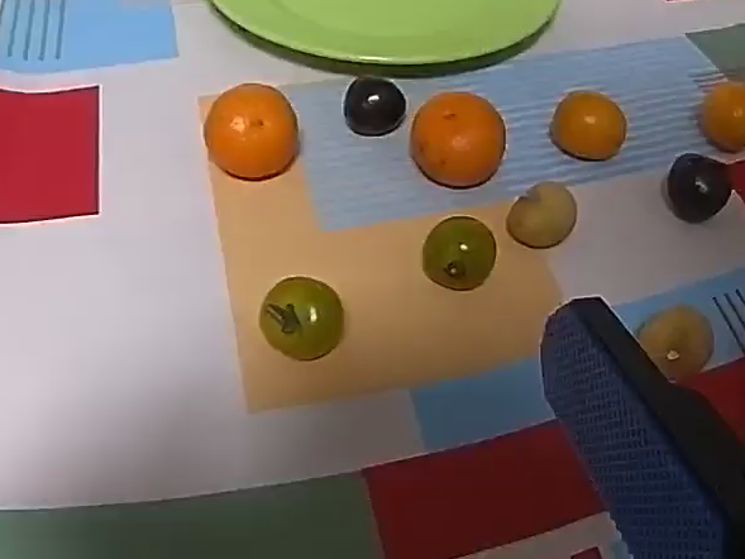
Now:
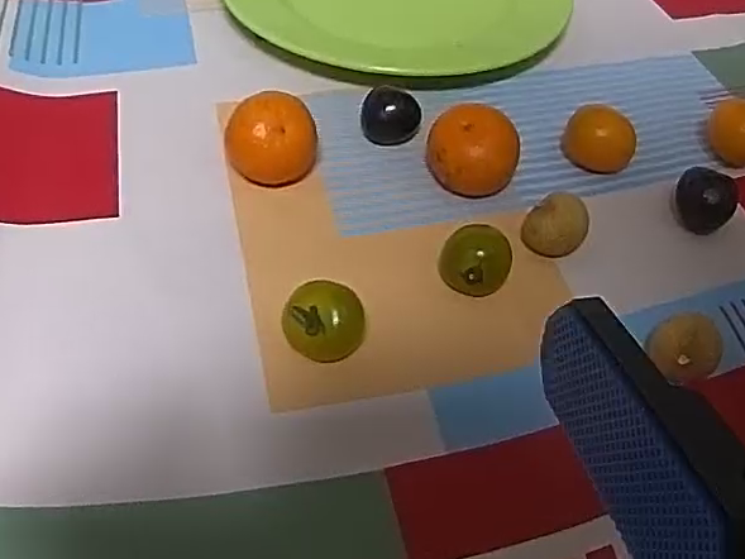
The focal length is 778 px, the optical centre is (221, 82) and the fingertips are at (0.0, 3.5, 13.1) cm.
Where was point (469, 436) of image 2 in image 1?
[450, 436]
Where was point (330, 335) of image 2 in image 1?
[307, 333]
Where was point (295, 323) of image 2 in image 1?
[272, 321]
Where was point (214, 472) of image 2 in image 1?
[192, 474]
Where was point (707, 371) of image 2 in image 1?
[699, 365]
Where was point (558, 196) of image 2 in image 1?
[544, 186]
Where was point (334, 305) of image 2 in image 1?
[311, 302]
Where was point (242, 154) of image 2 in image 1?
[221, 148]
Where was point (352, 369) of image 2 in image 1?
[330, 368]
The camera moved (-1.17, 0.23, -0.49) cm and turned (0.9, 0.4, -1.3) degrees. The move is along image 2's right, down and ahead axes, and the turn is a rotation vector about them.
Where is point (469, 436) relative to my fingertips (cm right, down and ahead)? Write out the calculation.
In image 1: (450, 436)
Lens distortion: too large to triangulate
Depth by eye ≈ 23.1 cm
Right of the camera ≈ 8.3 cm
Down from the camera ≈ 11.8 cm
Offset = (right, down, depth) − fingertips = (8.3, 11.8, 23.1) − (0.0, 3.5, 13.1) = (8.3, 8.3, 10.0) cm
Between the fingers? no
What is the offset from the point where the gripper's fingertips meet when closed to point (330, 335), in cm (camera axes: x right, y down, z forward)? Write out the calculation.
In image 1: (307, 333)
Lens distortion: small
Without the rotation = (307, 333) rotated by (-0.9, -0.4, 1.3) degrees = (296, 348)
Parallax in x = 296 − 330 = -34 px
Pixels from centre = 296 − 221 = 75 px
Depth = (focal length × move right − pixels from centre × move ahead) / parallax = (778 × (-1.17) − 75 × (-0.49)) / (-34) = (-910.26 − (-36.75)) / (-34) = -873.51 / (-34) = 25.7 cm
Right of the camera ≈ 3.8 cm
Down from the camera ≈ 8.8 cm
Offset = (right, down, depth) − fingertips = (3.8, 8.8, 25.7) − (0.0, 3.5, 13.1) = (3.8, 5.3, 12.6) cm
Between the fingers? no
